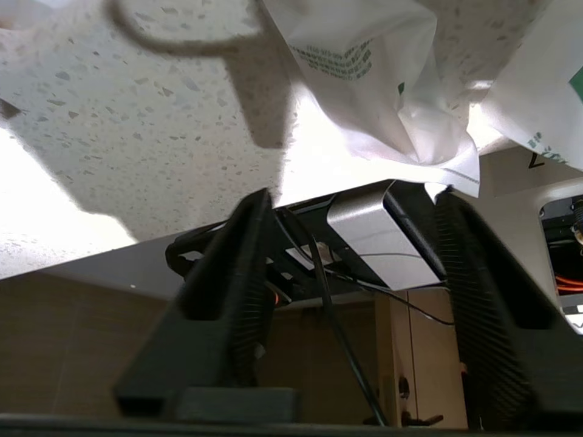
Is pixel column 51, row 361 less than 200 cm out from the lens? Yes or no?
yes
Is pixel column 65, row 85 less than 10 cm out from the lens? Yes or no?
no
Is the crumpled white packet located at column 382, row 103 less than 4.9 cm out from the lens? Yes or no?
no
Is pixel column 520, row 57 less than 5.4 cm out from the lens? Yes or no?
no
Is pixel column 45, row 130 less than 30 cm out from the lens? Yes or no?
yes
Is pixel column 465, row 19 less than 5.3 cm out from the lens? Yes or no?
no
